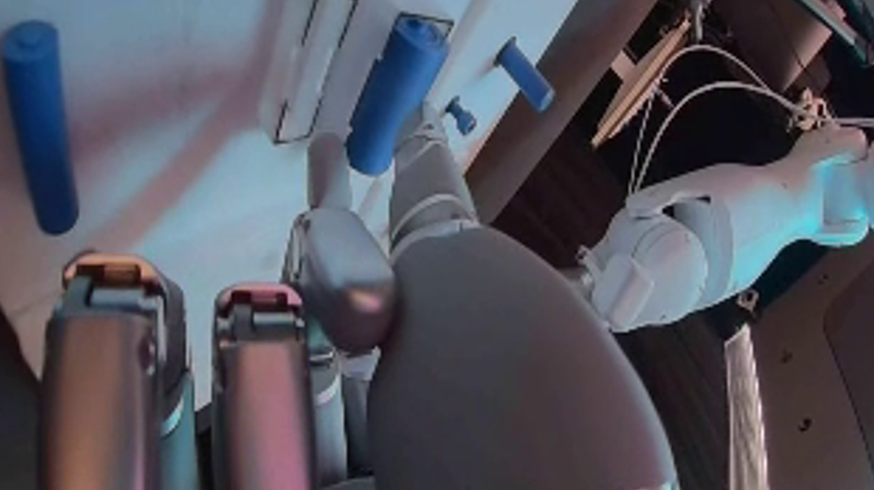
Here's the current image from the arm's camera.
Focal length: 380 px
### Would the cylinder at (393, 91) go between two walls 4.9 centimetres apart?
yes

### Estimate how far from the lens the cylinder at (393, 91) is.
150 millimetres

